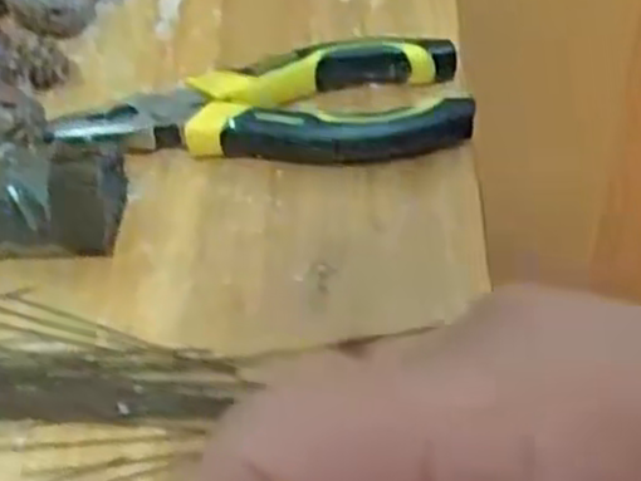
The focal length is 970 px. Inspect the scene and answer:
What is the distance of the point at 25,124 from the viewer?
314mm

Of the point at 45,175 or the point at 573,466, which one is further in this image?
the point at 45,175

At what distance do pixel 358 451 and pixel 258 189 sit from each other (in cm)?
20.6

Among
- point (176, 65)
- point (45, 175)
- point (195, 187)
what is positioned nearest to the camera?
point (45, 175)

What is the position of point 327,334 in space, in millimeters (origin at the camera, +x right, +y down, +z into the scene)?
(2, 27, 280)

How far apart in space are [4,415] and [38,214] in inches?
2.39

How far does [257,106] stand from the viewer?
33.7 centimetres

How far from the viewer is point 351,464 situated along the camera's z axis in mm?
127

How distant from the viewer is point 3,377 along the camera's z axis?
10.89 inches

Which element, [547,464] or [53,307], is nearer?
[547,464]

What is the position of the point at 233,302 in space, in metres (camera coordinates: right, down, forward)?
(-0.026, 0.018, 0.289)

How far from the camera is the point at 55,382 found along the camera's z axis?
0.898 feet

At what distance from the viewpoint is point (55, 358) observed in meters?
0.279

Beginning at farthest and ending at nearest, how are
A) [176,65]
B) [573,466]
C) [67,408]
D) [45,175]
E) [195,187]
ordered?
[176,65] > [195,187] > [45,175] > [67,408] > [573,466]

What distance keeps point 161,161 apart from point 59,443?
11.4 cm

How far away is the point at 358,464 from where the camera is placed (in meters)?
0.126

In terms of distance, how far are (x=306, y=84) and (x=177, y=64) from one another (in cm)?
6.3

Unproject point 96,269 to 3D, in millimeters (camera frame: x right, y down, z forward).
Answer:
(-69, 9, 303)

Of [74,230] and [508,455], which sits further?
[74,230]

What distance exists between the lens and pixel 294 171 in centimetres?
32.9

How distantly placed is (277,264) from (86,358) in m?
0.062

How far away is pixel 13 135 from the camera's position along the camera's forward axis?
0.312 metres

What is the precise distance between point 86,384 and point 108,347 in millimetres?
14
